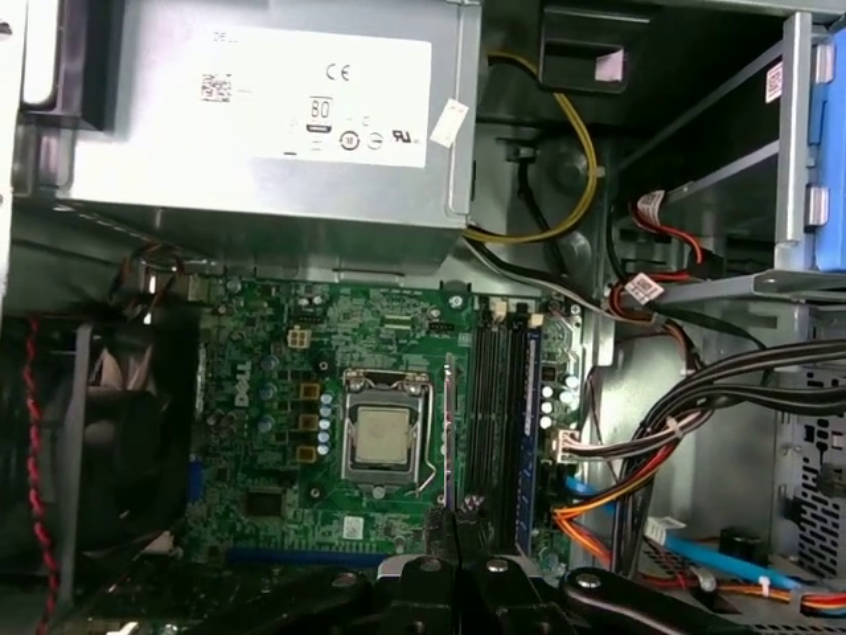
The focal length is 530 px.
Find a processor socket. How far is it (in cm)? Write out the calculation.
Position in the image: (386, 404)
Opposite edges: (387, 484), (388, 372)
Size in pixels = √((388 - 387)² + (484 - 372)²) = 112 px
Physical size ≈ 6.5 cm
Distance from the camera = focal length · physical size / size in pixels = 530 · 6.5 / 112 = 30.8 cm
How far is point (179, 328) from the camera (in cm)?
24.4
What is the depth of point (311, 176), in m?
0.171
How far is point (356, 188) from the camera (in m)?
0.172
